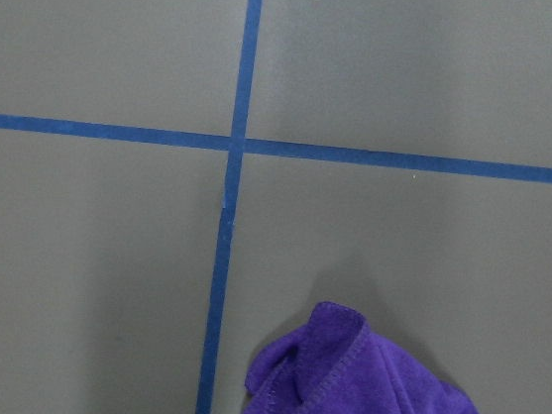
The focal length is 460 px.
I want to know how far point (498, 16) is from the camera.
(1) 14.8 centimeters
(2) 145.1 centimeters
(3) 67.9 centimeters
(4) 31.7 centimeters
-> 4
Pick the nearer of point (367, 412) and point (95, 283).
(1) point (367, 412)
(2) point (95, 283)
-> 1
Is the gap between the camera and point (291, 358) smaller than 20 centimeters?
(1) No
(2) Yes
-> 1
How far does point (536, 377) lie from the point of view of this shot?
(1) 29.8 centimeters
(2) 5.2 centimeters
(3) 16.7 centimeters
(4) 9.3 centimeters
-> 1
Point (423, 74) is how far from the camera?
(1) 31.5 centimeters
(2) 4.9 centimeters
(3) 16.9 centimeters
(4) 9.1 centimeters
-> 1
